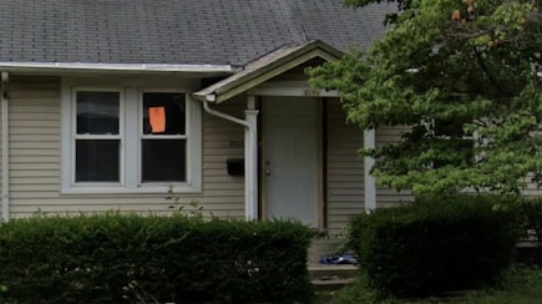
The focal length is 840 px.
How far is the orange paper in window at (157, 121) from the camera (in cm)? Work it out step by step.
Endpoints: (156, 106), (157, 133)
Actual size ~ 38.2 cm
Apparent size = sqrt((157 - 156)**2 + (133 - 106)**2) = 27 px
Depth = focal length * actual size / apparent size = 840 * 38.2 / 27 = 1188.4 cm
